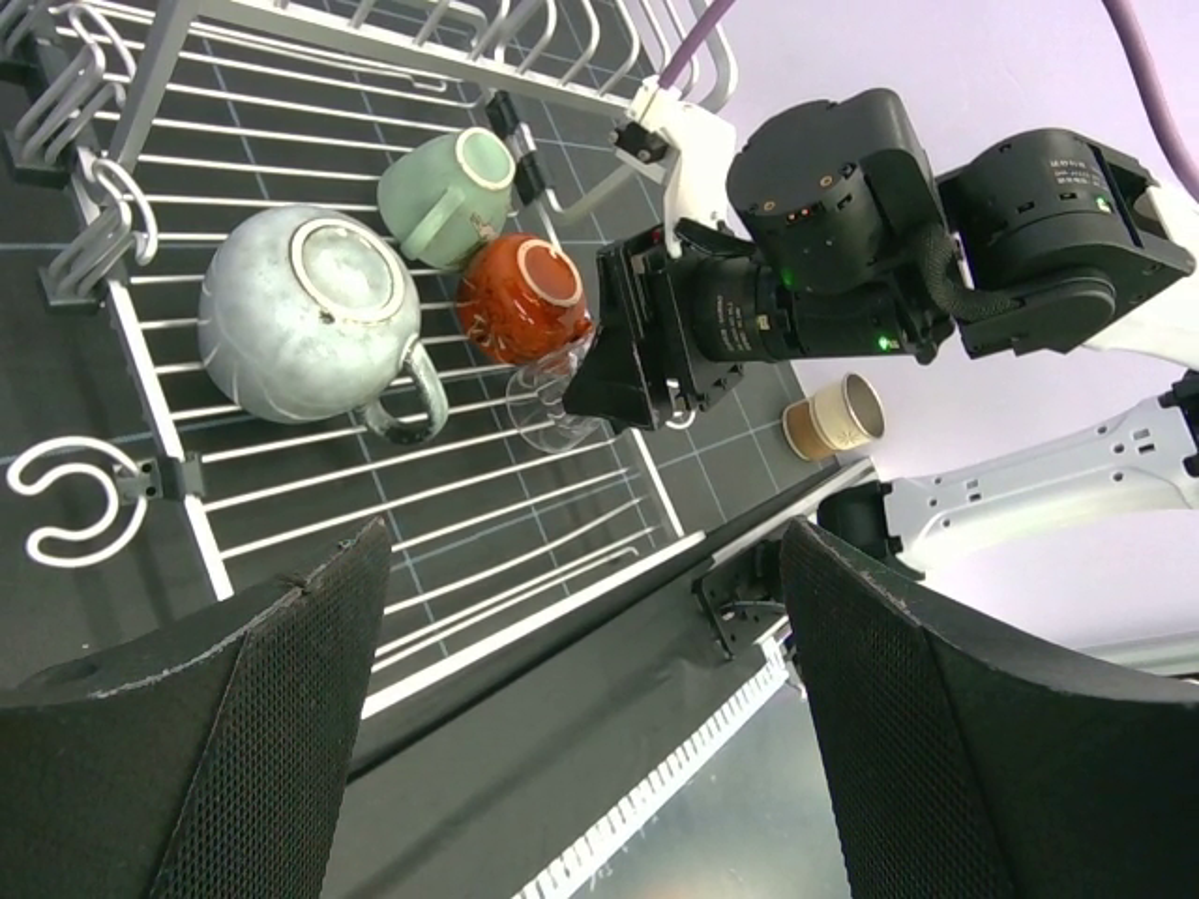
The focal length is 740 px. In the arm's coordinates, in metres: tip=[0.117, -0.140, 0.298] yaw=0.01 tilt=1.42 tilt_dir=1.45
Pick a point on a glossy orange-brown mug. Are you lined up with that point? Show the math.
Glossy orange-brown mug: at (525, 296)
Going straight down, the gripper lands at: (191, 718)
Gap right in the picture ≈ 0.104 m
Gap up in the picture ≈ 0.242 m
Picture right, in the arm's axes = (cos(yaw), sin(yaw)) = (cos(0.01), sin(0.01)) = (1.000, 0.010)
Picture up, in the arm's axes = (-sin(yaw), cos(yaw)) = (-0.010, 1.000)
Move = gap right · picture right + gap up · picture up = 0.104 · (1.000, 0.010) + 0.242 · (-0.010, 1.000) = (0.102, 0.243) m
Goal = tip + move = (0.117, -0.140) + (0.102, 0.243) = (0.219, 0.103) m
Length of the move = √(0.102² + 0.243²) = 0.264 m
Lined up (within 0.02 m)? 0.264 ≥ 0.02, so no
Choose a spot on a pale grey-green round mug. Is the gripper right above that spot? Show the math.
Pale grey-green round mug: at (310, 309)
Going straight down, the gripper lands at: (191, 718)
Gap right in the picture ≈ -0.023 m (measured parallel to the ground, though from here the point appears right of the landing spot)
Gap up in the picture ≈ 0.148 m
Picture right, in the arm's axes = (cos(yaw), sin(yaw)) = (cos(0.01), sin(0.01)) = (1.000, 0.010)
Picture up, in the arm's axes = (-sin(yaw), cos(yaw)) = (-0.010, 1.000)
Move = gap right · picture right + gap up · picture up = -0.023 · (1.000, 0.010) + 0.148 · (-0.010, 1.000) = (-0.024, 0.148) m
Goal = tip + move = (0.117, -0.140) + (-0.024, 0.148) = (0.093, 0.008) m
Length of the move = √((-0.024)² + 0.148²) = 0.150 m
Lined up (within 0.02 m)? 0.150 ≥ 0.02, so no
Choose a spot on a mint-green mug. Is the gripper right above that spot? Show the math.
Mint-green mug: at (450, 188)
Going straight down, the gripper lands at: (191, 718)
Gap right in the picture ≈ 0.048 m
Gap up in the picture ≈ 0.299 m
Picture right, in the arm's axes = (cos(yaw), sin(yaw)) = (cos(0.01), sin(0.01)) = (1.000, 0.010)
Picture up, in the arm's axes = (-sin(yaw), cos(yaw)) = (-0.010, 1.000)
Move = gap right · picture right + gap up · picture up = 0.048 · (1.000, 0.010) + 0.299 · (-0.010, 1.000) = (0.045, 0.299) m
Goal = tip + move = (0.117, -0.140) + (0.045, 0.299) = (0.162, 0.159) m
Length of the move = √(0.045² + 0.299²) = 0.302 m
Lined up (within 0.02 m)? 0.302 ≥ 0.02, so no
